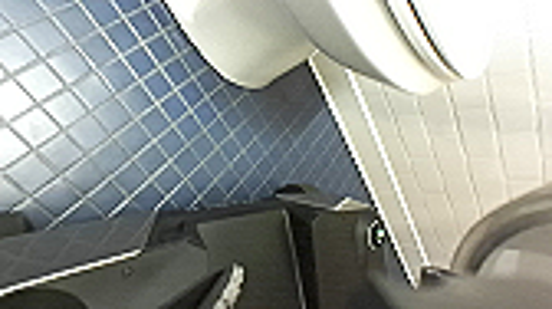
<question>What's the distance from my viewpoint to the toilet near column 248, row 41?</question>
<answer>22.0 inches</answer>
<question>How far is the toilet near column 248, row 41 from the surface at column 113, row 172?</question>
<answer>13.7 inches</answer>
<question>Compute the norm of the vector from the surface at column 372, row 258 to the surface at column 24, row 73.</question>
<answer>27.0 inches</answer>
<question>Please estimate how far the surface at column 116, row 103 lies from the surface at column 520, row 136.</question>
<answer>34.2 inches</answer>
<question>how about the surface at column 372, row 258, is it farther than 12 inches from the camera</question>
<answer>yes</answer>
<question>Say whether the surface at column 24, row 73 is located less than 10 inches from the camera that shot this.</question>
<answer>no</answer>
<question>how far between the surface at column 333, row 221 and the surface at column 34, row 212</question>
<answer>19.5 inches</answer>
